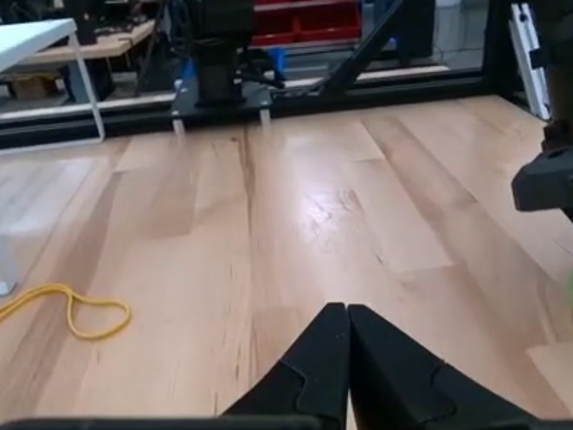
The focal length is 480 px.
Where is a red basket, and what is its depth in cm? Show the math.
Location: (328, 22)
Edges: (299, 25), (359, 20)
Apparent size = √((359 - 299)² + (25 - 20)²) = 60 px
Physical size ≈ 43.6 cm
Depth = focal length × physical size / apparent size = 480 × 43.6 / 60 = 348.8 cm
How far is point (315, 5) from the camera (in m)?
3.308
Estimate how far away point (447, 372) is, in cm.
7.2
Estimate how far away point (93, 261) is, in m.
0.350
